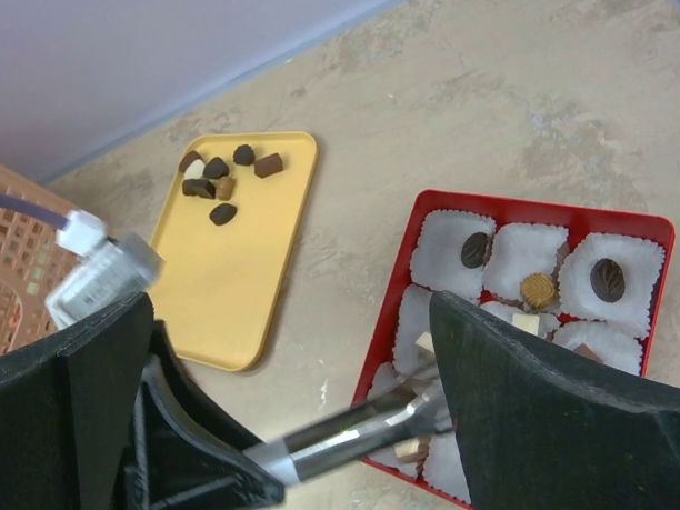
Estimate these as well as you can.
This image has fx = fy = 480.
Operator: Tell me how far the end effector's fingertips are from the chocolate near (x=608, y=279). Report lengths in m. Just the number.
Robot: 0.356
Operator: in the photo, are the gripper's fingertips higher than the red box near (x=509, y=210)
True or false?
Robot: false
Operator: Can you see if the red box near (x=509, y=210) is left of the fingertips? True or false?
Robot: false
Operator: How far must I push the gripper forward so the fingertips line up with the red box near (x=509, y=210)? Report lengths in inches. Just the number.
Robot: 8.8
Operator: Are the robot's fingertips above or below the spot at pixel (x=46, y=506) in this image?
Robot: above
